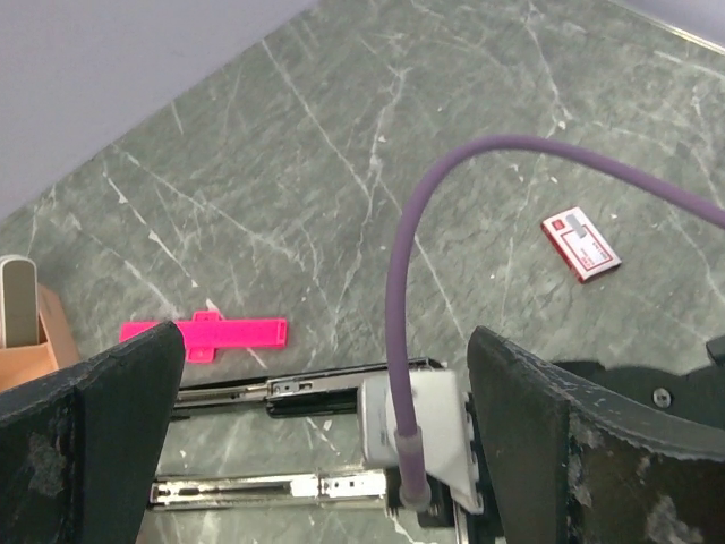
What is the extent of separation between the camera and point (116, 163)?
582 millimetres

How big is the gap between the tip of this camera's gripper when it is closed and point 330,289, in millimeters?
325

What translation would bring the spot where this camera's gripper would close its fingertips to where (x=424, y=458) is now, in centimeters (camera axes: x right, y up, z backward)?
(3.8, -6.0, -5.7)

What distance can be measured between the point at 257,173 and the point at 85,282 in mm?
219

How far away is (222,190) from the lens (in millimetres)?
545

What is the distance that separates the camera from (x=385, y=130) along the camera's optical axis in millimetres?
558

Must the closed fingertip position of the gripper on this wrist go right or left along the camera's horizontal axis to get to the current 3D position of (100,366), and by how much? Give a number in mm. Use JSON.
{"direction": "left", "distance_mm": 44}

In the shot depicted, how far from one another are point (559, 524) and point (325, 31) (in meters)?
0.678

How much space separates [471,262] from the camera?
470mm

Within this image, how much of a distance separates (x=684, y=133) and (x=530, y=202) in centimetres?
18.0

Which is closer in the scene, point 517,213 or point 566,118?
point 517,213

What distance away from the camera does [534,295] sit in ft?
1.471

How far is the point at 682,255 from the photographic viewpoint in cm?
45.1

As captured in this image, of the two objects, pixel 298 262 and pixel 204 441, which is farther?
pixel 298 262

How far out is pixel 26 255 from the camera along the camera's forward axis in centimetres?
53.4

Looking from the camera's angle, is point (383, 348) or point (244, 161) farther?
point (244, 161)

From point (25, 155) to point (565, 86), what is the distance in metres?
0.622

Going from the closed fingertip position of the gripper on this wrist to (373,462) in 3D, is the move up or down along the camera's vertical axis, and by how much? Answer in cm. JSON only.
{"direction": "down", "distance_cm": 6.2}

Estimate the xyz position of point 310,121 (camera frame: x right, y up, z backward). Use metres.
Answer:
(-0.062, 0.178, -0.578)

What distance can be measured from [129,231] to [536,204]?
1.424 feet

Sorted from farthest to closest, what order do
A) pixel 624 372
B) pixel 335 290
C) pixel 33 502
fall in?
pixel 335 290, pixel 624 372, pixel 33 502

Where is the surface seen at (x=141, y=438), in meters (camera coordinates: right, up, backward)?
(-0.053, -0.040, -0.115)

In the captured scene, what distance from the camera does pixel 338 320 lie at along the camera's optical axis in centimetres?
45.8

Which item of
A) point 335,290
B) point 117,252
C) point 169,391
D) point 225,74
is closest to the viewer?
point 169,391

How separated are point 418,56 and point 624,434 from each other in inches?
24.12

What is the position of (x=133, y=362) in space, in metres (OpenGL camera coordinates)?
(-0.053, -0.021, -0.111)

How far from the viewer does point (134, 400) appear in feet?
0.364
